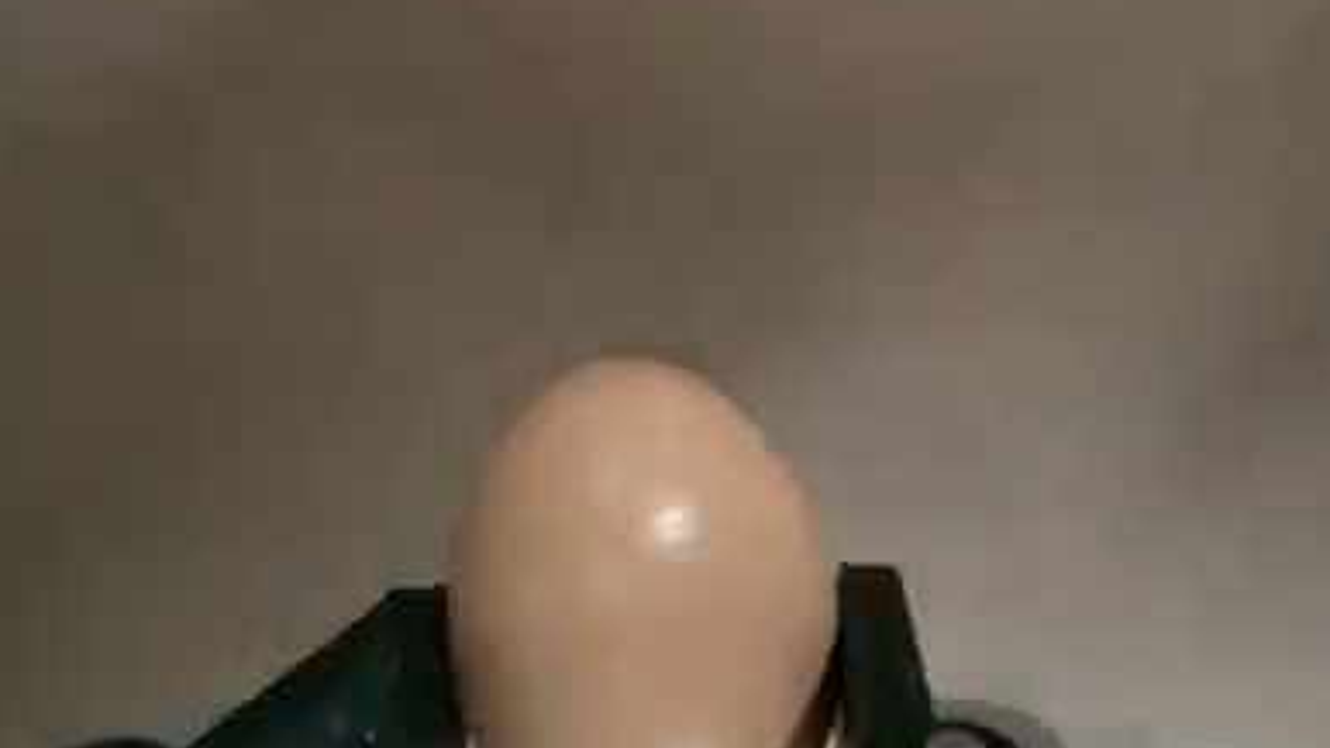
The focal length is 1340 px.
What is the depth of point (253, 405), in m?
0.26
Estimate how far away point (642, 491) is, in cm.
13.8
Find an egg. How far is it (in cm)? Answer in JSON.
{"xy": [646, 615], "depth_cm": 13.4}
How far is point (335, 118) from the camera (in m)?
0.25
